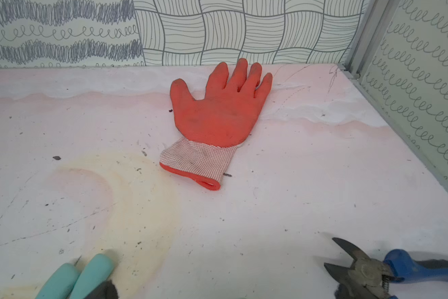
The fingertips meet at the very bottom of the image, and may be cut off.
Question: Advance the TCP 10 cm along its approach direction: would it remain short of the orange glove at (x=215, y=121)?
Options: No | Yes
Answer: Yes

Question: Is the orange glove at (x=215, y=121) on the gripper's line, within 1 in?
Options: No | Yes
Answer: Yes

